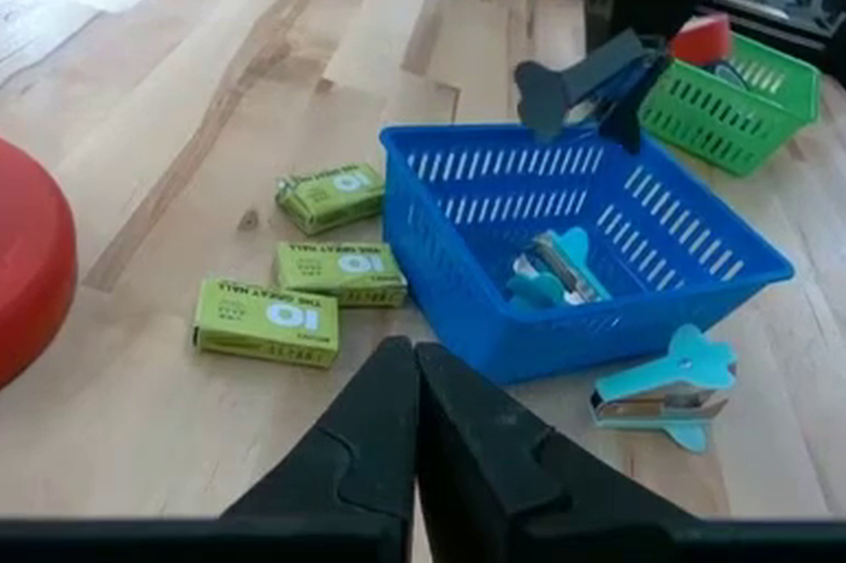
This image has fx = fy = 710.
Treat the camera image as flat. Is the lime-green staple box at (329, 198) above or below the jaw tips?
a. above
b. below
a
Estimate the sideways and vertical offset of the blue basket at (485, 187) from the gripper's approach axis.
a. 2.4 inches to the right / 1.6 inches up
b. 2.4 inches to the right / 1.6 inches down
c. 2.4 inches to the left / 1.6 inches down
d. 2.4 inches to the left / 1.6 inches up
b
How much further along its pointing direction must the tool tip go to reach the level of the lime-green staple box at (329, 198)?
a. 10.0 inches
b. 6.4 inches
a
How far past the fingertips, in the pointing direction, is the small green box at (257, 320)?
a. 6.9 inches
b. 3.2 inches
a
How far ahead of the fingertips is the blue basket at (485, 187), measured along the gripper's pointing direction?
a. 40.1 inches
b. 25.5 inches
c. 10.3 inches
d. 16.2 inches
c
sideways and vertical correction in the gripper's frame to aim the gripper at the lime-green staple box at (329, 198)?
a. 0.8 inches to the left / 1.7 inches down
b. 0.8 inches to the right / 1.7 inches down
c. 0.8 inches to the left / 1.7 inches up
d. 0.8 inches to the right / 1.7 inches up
a
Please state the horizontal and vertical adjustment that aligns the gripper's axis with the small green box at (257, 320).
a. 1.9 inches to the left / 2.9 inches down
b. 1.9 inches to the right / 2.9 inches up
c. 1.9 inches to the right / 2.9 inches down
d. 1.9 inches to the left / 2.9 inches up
a
